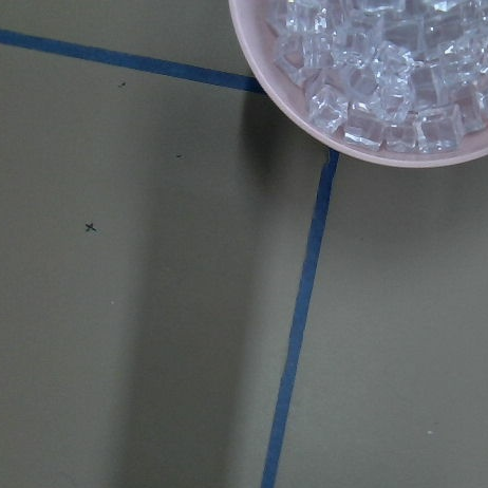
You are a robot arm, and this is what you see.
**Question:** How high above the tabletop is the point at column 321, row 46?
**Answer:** 5.9 centimeters

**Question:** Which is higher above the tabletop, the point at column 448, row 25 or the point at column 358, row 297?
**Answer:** the point at column 448, row 25

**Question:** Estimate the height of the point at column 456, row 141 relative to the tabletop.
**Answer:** 6.0 centimeters

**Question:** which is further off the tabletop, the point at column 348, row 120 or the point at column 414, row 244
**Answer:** the point at column 348, row 120

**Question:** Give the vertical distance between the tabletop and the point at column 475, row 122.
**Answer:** 5.6 centimeters

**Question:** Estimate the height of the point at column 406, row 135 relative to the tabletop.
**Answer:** 5.4 centimeters

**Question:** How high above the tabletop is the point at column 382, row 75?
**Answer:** 6.3 centimeters

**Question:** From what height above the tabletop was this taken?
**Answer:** 36.3 centimeters

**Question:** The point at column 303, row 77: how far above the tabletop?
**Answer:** 5.2 centimeters

